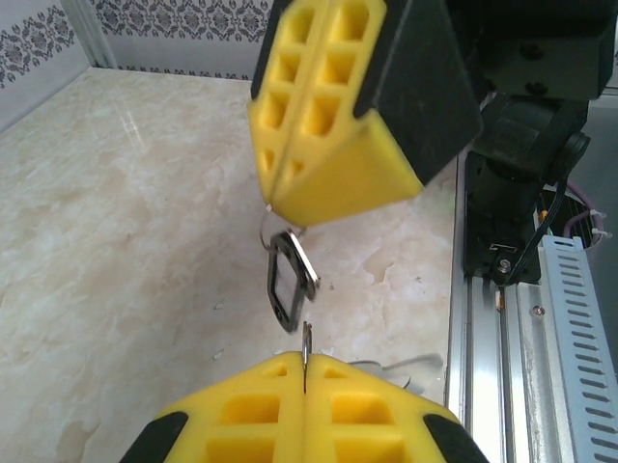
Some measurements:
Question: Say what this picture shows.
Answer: It shows two yellow robot grippers close to a small metal item with a ring, over a marbled tabletop.

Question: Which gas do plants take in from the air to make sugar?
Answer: Carbon dioxide

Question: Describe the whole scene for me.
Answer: Two yellow grippers with black parts are above a cream marbled surface, with a small dark metal frame and a thin ring hanging between them. A silvery object lies on the surface behind the lower gripper. Metal rails and a slotted strip run along the right side, and white panels with a dark floral pattern are at the back.

Question: How far back from the lens is the point at <326, 131>, in cm?
Answer: 10.3 centimeters

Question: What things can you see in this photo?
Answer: Yellow and black grippers, a small metal item with a ring, a pale marbled tabletop, metal rails, a slotted grey strip and patterned wall panels.

